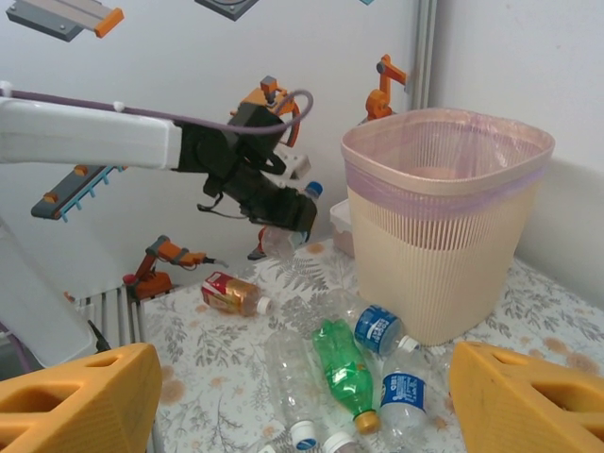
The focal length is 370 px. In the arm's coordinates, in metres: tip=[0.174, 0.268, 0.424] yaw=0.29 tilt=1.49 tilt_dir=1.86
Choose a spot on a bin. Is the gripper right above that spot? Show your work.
Bin: pixel (444, 255)
Going straight down, the gripper lands: below the image
Offset right in the image ≈ 0.164 m
Offset up in the image ≈ 0.321 m
Image right, in the arm's axes = (cos(yaw), sin(yaw)) = (cos(0.29), sin(0.29)) = (0.958, 0.286)
Image up, in the arm's axes = (-sin(yaw), cos(yaw)) = (-0.286, 0.958)
Move = offset right × image right + offset up × image up = 0.164 × (0.958, 0.286) + 0.321 × (-0.286, 0.958) = (0.065, 0.354) m
New position = tip + move = (0.174, 0.268) + (0.065, 0.354) = (0.239, 0.622) m
Length of the move = √(0.065² + 0.354²) = 0.360 m
Lined up (within 0.02 m)? 0.360 ≥ 0.02, so no
